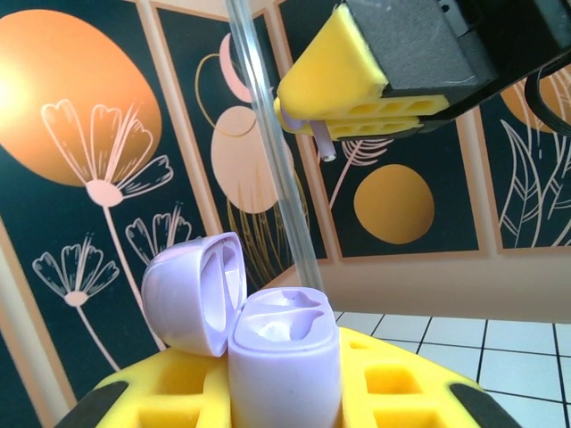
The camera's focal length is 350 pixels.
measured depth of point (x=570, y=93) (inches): 22.2
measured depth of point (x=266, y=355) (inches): 2.2
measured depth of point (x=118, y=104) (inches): 22.7
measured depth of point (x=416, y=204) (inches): 29.5
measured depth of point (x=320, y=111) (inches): 5.1
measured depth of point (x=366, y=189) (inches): 31.6
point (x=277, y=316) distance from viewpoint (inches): 2.7
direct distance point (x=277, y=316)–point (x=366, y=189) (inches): 29.9
